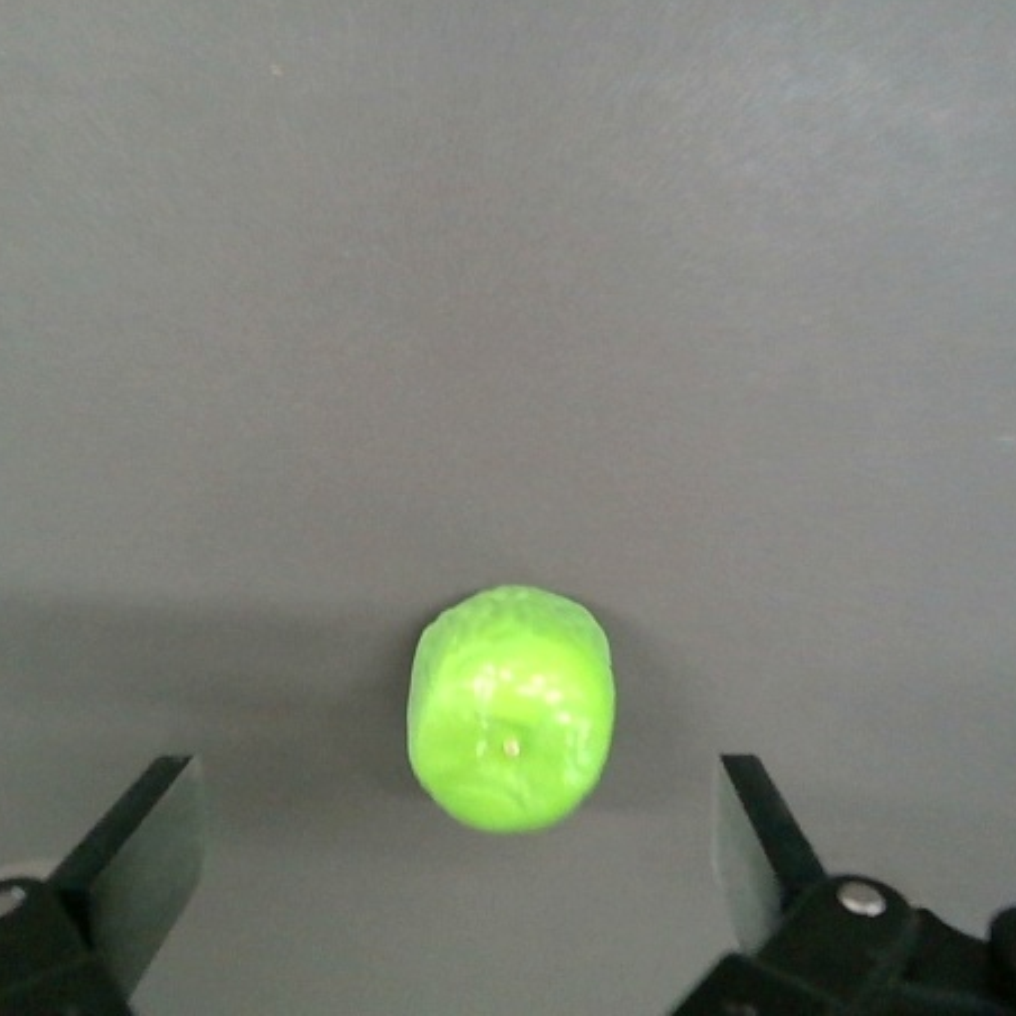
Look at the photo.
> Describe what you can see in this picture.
A shiny bright green object that looks like a toy fruit or vegetable rests on a plain grey surface, with two dark gripper fingers at the bottom corners.
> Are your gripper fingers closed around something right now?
No, the fingers are open and not holding anything.
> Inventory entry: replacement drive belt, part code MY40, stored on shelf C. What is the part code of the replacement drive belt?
The part code is MY40.
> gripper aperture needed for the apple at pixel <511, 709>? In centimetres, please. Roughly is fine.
roughly 7 centimeters
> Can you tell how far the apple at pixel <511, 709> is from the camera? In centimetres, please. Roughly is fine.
roughly 26 centimeters
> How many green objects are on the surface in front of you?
Just one.
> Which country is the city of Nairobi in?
Kenya.
